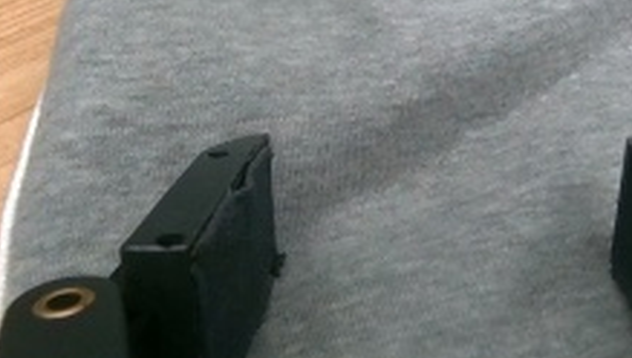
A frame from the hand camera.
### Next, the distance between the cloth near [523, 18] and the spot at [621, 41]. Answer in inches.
approx. 0.8 inches

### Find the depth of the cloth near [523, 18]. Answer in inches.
approx. 4.7 inches

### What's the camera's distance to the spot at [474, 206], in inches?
approx. 3.8 inches

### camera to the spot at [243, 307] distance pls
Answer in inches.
approx. 3.2 inches

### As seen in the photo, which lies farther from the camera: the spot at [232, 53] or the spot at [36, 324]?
the spot at [232, 53]

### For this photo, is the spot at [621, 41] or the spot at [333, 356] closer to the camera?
the spot at [333, 356]

